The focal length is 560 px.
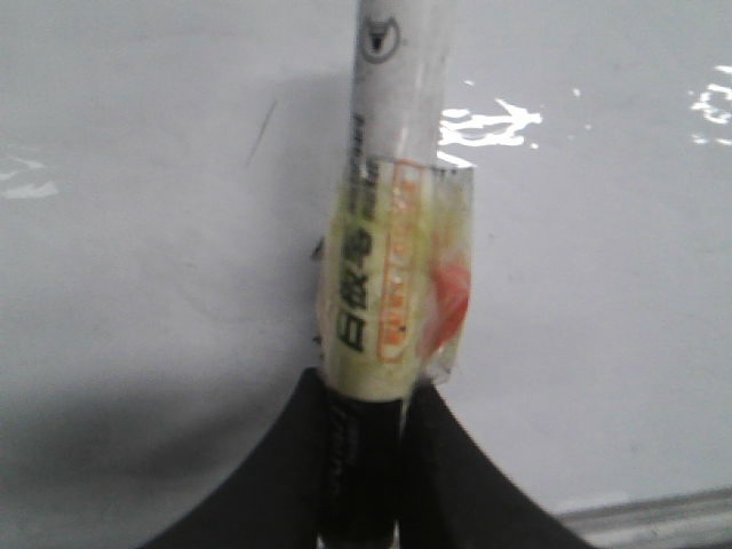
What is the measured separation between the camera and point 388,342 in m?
0.094

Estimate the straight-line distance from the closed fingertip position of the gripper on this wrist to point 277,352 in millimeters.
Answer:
41

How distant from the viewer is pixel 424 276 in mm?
95

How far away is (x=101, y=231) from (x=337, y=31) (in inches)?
2.87

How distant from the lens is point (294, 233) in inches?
5.52

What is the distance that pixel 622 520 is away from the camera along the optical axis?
17.6 cm

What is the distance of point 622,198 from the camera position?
0.146m

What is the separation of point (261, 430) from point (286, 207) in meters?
0.063

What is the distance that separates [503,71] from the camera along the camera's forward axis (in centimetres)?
13.4

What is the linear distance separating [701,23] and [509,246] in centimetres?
6.9

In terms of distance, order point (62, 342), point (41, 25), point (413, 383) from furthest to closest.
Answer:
point (62, 342) → point (41, 25) → point (413, 383)

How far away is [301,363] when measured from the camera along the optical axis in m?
0.151

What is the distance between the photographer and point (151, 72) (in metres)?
0.127

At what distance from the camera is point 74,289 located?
139 millimetres

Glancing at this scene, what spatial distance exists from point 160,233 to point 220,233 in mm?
14

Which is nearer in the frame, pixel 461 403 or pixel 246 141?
pixel 246 141

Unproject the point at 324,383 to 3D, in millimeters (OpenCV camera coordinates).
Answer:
(-8, 24, 104)

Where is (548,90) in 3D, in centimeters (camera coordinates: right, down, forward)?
(4.4, -3.9, 13.6)

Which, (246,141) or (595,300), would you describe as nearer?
(246,141)

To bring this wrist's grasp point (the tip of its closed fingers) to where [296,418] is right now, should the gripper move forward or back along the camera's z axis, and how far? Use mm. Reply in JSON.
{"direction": "back", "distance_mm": 24}

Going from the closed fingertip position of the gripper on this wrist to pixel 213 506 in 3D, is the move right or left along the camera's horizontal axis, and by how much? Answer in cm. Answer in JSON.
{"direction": "left", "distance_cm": 1.8}

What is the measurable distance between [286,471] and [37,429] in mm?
105

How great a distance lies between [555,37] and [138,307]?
12.0cm

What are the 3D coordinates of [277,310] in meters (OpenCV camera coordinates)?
(-0.023, 0.015, 0.146)

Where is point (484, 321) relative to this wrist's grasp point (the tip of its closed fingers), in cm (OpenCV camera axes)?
(3.2, -1.4, 3.5)

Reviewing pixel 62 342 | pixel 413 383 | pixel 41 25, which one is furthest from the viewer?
pixel 62 342

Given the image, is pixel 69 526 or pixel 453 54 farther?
pixel 69 526
